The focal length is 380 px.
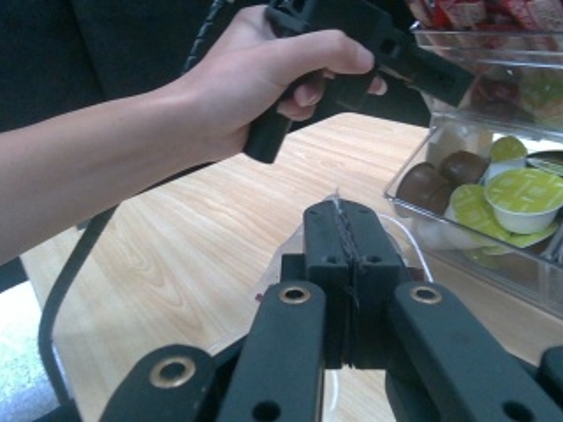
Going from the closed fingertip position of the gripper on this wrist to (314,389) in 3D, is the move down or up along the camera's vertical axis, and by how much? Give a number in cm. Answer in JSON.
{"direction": "down", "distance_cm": 1.7}

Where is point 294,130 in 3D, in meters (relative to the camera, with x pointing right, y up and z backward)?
(0.027, 0.154, -0.738)

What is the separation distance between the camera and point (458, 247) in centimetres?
31.5

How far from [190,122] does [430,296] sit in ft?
0.596

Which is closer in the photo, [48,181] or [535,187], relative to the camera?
[48,181]

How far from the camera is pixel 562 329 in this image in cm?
27.2

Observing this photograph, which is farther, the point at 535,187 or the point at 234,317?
the point at 234,317

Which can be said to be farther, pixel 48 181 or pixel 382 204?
pixel 382 204

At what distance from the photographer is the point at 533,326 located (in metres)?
0.277

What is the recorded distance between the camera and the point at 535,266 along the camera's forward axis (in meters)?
0.252

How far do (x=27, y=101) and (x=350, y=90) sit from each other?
3.636ft

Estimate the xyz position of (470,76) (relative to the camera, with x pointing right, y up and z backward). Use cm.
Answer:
(12.0, 8.5, -23.4)

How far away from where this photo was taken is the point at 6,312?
4.117 ft

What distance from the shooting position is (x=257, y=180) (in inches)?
22.04

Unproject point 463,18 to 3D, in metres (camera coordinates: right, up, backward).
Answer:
(0.119, 0.126, -0.241)

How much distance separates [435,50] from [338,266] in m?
0.257

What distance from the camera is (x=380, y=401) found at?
247 millimetres

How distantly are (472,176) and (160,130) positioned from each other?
0.832 ft

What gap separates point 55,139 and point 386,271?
8.41 inches

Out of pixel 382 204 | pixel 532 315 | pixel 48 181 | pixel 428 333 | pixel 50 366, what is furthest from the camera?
pixel 382 204

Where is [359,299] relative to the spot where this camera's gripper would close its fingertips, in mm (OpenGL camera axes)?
(1, -12, 33)

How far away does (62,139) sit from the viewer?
221mm

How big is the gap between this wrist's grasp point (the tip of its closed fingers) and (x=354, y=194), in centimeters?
38.3

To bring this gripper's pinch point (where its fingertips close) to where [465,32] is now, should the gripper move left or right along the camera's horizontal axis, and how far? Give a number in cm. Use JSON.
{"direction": "right", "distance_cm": 10.6}

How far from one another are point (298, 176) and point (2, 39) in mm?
906

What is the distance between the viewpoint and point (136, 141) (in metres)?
0.224

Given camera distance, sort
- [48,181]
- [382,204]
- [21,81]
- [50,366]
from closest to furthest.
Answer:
1. [48,181]
2. [50,366]
3. [382,204]
4. [21,81]
